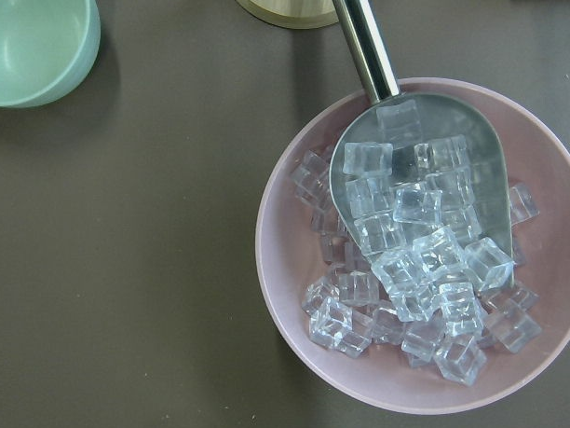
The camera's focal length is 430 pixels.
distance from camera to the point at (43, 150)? approximately 38 cm
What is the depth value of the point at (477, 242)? approximately 26 cm
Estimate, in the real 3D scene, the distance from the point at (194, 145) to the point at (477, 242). approximately 23 cm
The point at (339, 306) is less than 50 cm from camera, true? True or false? true
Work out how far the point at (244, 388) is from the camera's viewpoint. approximately 36 cm
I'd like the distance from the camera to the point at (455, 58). approximately 35 cm
